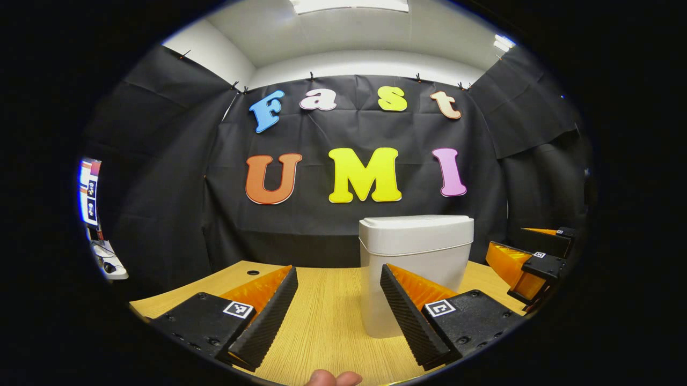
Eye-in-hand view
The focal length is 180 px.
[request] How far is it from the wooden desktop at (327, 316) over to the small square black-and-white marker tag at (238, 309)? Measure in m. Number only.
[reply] 0.382
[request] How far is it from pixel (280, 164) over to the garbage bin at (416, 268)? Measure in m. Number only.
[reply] 0.790
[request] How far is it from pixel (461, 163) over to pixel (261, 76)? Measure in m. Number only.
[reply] 1.582
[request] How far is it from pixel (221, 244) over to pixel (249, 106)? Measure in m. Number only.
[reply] 0.979
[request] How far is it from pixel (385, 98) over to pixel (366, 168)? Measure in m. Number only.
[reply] 0.554
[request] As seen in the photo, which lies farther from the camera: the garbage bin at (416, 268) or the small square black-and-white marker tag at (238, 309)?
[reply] garbage bin
